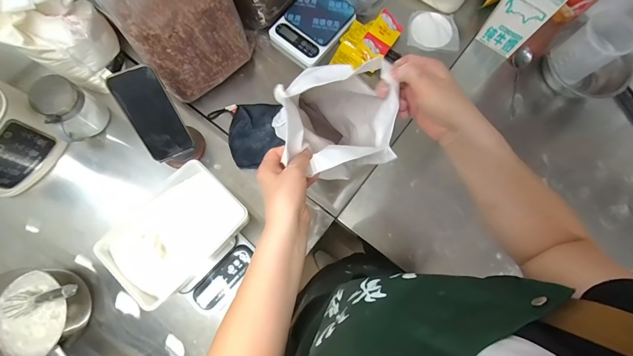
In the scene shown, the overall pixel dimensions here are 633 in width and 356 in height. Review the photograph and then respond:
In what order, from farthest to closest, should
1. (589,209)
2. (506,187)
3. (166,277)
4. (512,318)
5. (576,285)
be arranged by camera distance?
(589,209), (166,277), (506,187), (576,285), (512,318)

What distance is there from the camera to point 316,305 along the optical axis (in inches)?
19.73

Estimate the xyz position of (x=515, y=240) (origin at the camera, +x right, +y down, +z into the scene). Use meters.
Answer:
(0.246, 0.076, 0.376)

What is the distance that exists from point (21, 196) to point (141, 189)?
21.2 cm

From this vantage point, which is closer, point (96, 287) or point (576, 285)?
point (576, 285)

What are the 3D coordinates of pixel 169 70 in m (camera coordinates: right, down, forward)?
(-0.277, -0.203, 0.575)

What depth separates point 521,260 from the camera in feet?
1.27

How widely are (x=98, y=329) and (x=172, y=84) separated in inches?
19.22

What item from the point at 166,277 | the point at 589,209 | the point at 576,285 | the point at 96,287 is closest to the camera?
the point at 576,285

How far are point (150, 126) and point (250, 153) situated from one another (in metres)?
0.18

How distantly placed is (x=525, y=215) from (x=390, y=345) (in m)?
0.23

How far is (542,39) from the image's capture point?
26.30 inches

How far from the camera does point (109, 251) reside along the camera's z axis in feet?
1.67

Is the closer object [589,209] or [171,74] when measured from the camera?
[171,74]

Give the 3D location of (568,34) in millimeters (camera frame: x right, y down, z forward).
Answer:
(587, -334, 711)

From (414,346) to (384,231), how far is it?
0.40m

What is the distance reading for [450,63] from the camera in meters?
0.74

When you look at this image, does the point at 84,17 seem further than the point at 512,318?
Yes

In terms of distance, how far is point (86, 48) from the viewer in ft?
1.93

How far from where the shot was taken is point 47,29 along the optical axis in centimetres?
54.6

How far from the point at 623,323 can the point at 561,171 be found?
594 mm

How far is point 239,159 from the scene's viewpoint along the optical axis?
63.3 centimetres

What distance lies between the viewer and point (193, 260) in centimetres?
56.9
